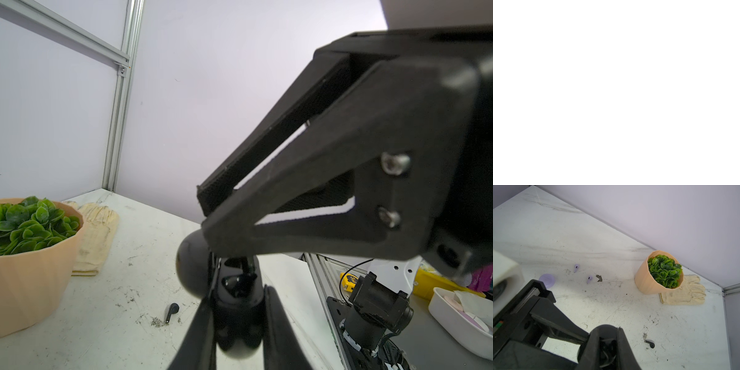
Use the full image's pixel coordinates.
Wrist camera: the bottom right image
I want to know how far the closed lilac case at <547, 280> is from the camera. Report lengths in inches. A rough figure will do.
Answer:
~13in.
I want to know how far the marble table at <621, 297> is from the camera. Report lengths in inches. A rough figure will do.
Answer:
~16in.
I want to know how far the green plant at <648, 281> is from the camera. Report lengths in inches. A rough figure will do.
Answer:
~14in.
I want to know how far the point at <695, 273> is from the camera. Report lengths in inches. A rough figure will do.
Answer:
~23in.
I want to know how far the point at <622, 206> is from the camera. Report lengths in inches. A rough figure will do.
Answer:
~18in.
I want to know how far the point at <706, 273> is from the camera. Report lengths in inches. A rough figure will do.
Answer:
~23in.
